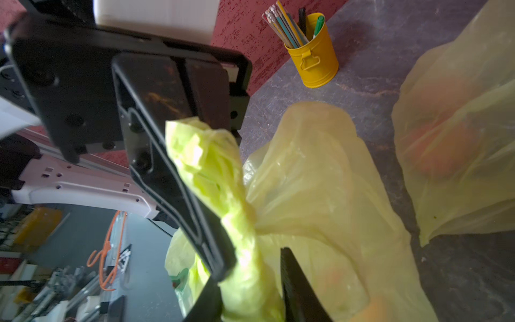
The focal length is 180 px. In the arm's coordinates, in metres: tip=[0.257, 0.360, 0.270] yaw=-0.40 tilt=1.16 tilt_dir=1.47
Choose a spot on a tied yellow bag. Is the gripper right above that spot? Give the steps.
Tied yellow bag: pixel (453, 114)
Spot straight below the gripper: (352, 280)
Error right in the picture ~ 0.156 m
Error up in the picture ~ 0.130 m
Picture right, in the arm's axes = (cos(yaw), sin(yaw)) = (cos(-0.40), sin(-0.40)) = (0.921, -0.389)
Picture up, in the arm's axes = (-sin(yaw), cos(yaw)) = (0.389, 0.921)
Move = error right * picture right + error up * picture up = 0.156 * (0.921, -0.389) + 0.130 * (0.389, 0.921) = (0.194, 0.059) m
Goal = tip + move = (0.257, 0.360) + (0.194, 0.059) = (0.451, 0.419) m
Distance to move = sqrt(0.194**2 + 0.059**2) = 0.203 m
Lined up (within 0.02 m)? 0.203 >= 0.02, so no
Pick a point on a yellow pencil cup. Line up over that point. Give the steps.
Yellow pencil cup: pixel (313, 57)
Spot straight below the gripper: (352, 280)
Error right in the picture ~ 0.046 m (measured parallel to the ground, though from here the point appears left of the landing spot)
Error up in the picture ~ 0.372 m
Picture right, in the arm's axes = (cos(yaw), sin(yaw)) = (cos(-0.40), sin(-0.40)) = (0.921, -0.389)
Picture up, in the arm's axes = (-sin(yaw), cos(yaw)) = (0.389, 0.921)
Move = error right * picture right + error up * picture up = 0.046 * (0.921, -0.389) + 0.372 * (0.389, 0.921) = (0.187, 0.325) m
Goal = tip + move = (0.257, 0.360) + (0.187, 0.325) = (0.444, 0.685) m
Distance to move = sqrt(0.187**2 + 0.325**2) = 0.375 m
Lined up to begin with (within 0.02 m)? 0.375 >= 0.02, so no
